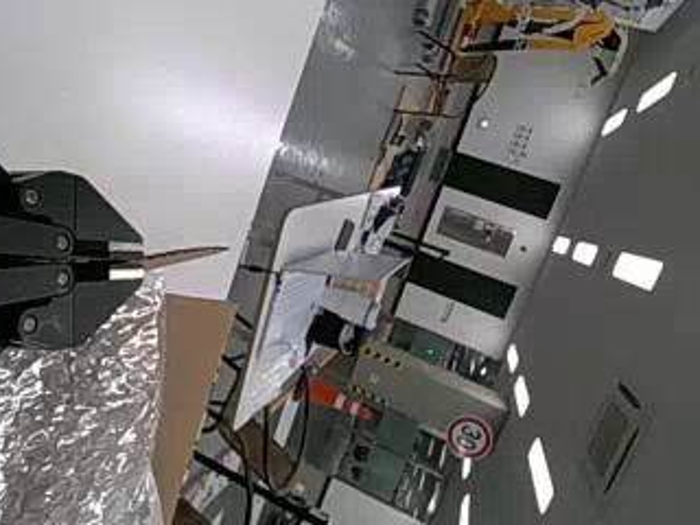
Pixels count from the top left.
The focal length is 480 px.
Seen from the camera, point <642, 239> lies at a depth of 5.02 metres.
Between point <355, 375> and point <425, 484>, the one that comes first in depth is point <355, 375>.
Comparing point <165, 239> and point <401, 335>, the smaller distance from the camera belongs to point <165, 239>.
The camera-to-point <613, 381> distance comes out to 4.27 metres.
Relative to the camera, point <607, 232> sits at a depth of 6.34 metres.
